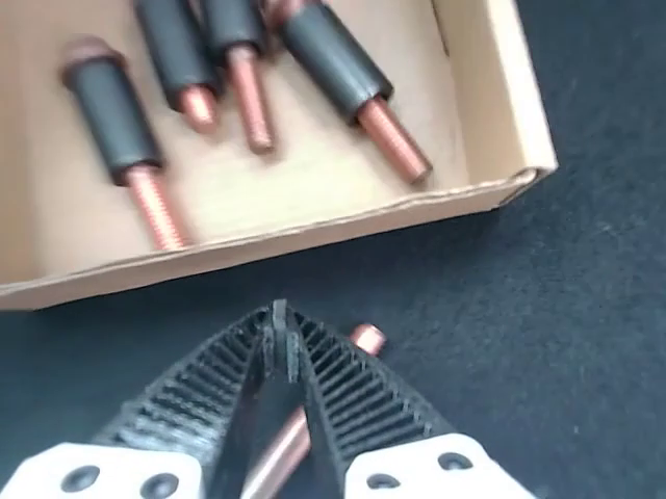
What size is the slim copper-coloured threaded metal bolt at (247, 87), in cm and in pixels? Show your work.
Real span: about 3.4 cm
Edge pixels: (238, 44), (262, 153)
Apparent span = sqrt((262 - 238)^2 + (153 - 44)^2) = 112 px
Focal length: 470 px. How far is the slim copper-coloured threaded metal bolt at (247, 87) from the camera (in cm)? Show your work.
Depth = focal length * real span / apparent span = 470 * 3.4 / 112 = 14.3 cm
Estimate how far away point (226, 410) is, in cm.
8.7
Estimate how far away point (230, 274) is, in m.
0.15
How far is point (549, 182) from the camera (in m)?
0.14
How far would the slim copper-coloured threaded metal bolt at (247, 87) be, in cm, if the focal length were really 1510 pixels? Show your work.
Depth = focal length * real span / apparent span = 1510 * 3.4 / 112 = 45.8 cm
